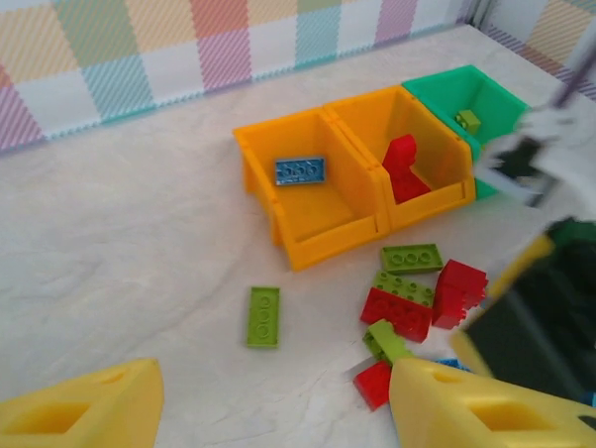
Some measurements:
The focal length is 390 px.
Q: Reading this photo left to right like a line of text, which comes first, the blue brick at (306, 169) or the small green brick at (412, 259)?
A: the blue brick
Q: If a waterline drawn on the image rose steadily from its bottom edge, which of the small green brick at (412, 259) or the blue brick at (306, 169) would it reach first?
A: the small green brick
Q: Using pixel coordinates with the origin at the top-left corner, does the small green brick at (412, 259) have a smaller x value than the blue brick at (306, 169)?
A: no
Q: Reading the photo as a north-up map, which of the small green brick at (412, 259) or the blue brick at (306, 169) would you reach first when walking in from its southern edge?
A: the small green brick
